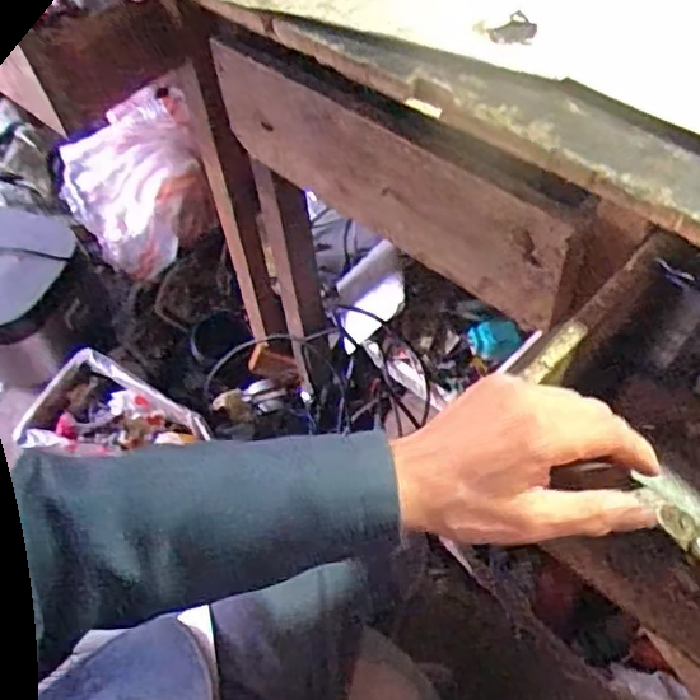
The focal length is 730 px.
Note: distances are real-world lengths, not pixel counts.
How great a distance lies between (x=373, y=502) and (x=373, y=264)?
68.8 centimetres

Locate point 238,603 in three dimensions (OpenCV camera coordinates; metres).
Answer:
(-0.088, 0.200, 0.578)

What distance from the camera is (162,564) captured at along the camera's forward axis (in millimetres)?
385

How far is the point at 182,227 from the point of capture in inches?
48.48

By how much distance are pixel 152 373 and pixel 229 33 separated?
2.512ft

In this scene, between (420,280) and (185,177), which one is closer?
(420,280)

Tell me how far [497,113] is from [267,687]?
0.46 meters

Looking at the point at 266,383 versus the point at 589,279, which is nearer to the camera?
the point at 589,279

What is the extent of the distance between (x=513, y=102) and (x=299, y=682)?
46.7cm

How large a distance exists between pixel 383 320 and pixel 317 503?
0.58 meters

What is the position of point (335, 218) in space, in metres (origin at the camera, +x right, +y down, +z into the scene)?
(-0.022, -0.200, 1.118)

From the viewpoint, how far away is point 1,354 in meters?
1.17

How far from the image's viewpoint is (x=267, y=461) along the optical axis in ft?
1.32

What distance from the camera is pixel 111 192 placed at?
118.4 centimetres

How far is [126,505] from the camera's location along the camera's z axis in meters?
0.39

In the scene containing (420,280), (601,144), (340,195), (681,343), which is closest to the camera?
(601,144)

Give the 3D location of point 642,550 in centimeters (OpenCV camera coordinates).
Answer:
(17.1, 11.7, 43.0)

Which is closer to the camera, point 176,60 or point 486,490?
point 486,490

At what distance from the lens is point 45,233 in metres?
1.16

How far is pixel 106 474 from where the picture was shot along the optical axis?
0.40 meters

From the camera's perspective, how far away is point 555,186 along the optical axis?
0.51 meters

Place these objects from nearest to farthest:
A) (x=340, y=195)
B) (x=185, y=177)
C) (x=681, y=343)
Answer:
1. (x=681, y=343)
2. (x=340, y=195)
3. (x=185, y=177)

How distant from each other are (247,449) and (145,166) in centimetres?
89.6
